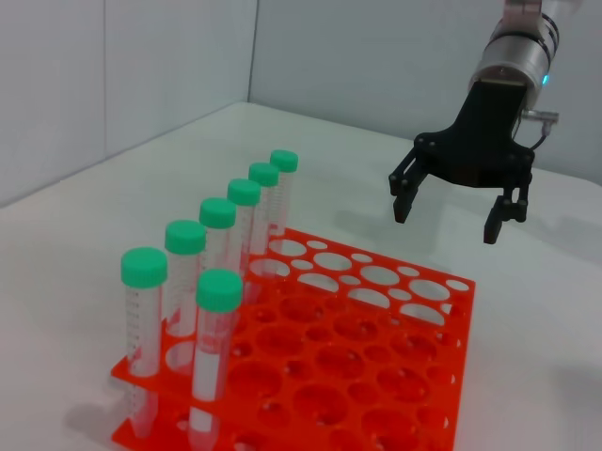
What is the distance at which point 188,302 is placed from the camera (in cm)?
31.1

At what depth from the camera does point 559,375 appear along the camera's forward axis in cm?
43.0

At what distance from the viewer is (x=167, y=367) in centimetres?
29.7

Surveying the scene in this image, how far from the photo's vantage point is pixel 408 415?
0.29m

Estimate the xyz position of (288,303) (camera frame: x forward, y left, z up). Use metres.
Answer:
(0.371, 0.004, -0.049)

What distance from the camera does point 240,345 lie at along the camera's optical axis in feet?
1.08

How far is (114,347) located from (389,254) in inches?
11.06

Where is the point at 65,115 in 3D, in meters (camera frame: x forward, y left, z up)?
(0.571, 0.226, 0.112)

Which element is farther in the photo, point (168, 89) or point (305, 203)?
point (168, 89)

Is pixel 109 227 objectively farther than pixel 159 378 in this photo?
Yes

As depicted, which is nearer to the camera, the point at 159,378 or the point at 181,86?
the point at 159,378

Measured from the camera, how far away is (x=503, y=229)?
0.66m

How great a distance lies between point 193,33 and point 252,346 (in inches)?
21.46

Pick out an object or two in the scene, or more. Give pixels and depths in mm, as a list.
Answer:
- rack (463, 358): 336 mm

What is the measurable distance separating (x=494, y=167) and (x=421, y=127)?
459mm

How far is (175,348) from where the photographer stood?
311 mm

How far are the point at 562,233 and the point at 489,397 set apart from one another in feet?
1.14

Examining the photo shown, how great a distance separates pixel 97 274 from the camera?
0.45 meters
